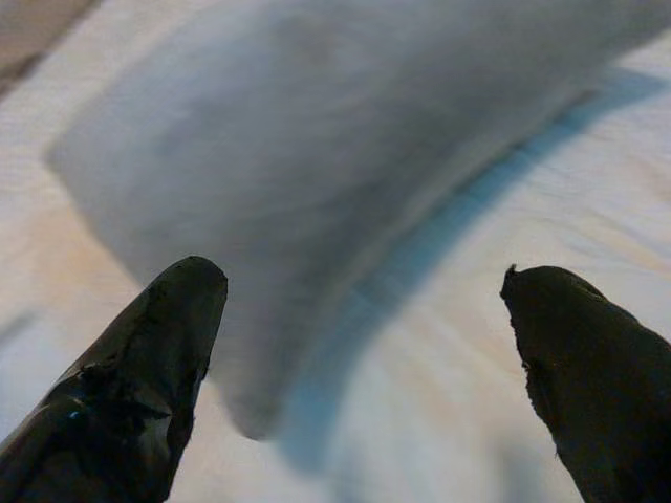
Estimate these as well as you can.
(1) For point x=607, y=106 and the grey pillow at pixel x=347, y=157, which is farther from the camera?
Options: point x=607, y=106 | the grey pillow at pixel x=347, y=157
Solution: point x=607, y=106
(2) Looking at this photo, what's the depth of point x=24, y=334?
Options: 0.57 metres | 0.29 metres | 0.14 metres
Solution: 0.29 metres
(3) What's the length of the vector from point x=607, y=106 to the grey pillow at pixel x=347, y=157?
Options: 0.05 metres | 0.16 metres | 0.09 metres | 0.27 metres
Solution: 0.27 metres
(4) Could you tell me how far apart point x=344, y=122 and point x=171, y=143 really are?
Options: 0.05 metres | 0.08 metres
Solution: 0.08 metres
